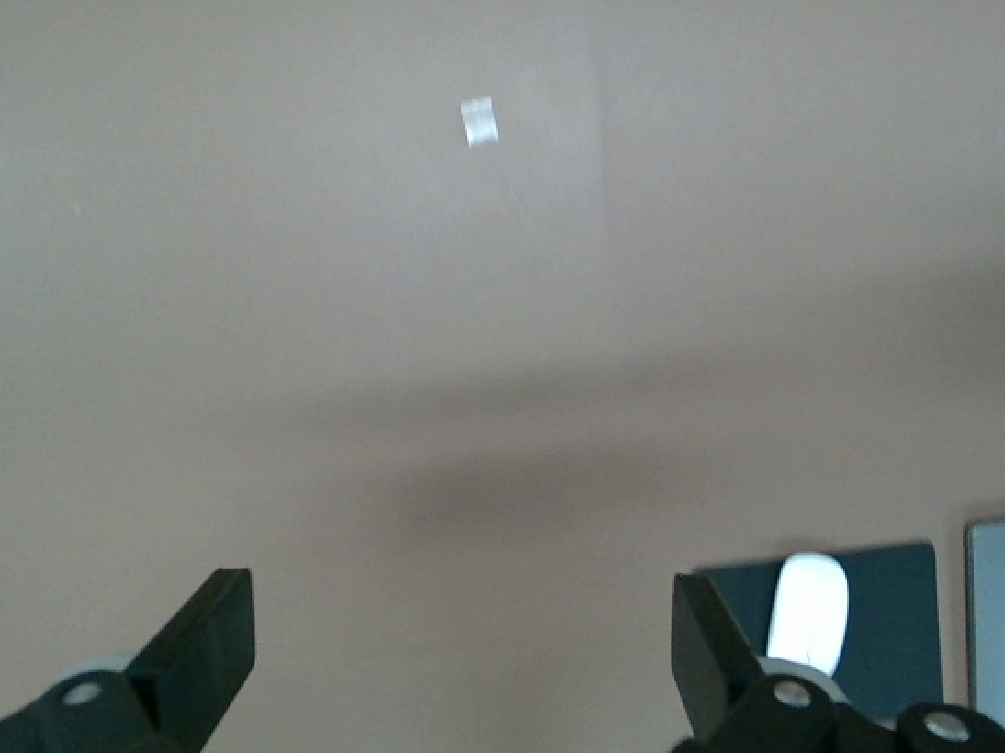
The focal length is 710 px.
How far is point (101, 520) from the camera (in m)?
0.589
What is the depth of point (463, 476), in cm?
58.3
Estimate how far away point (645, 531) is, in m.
0.588
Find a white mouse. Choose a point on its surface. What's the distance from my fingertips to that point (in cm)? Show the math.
Where the fingertips would meet: at (464, 589), depth ≈ 16.4 cm
White mouse: at (811, 605), depth ≈ 57.6 cm
Forward = object depth - fingertip depth = 57.6 - 16.4 = 41.2 cm
Right of the fingertips ≈ 25.6 cm
Down from the fingertips ≈ 17.0 cm
Distance = sqrt(forward^2 + right^2 + down^2) = sqrt(41.2^2 + 25.6^2 + 17.0^2) = 51.4 cm
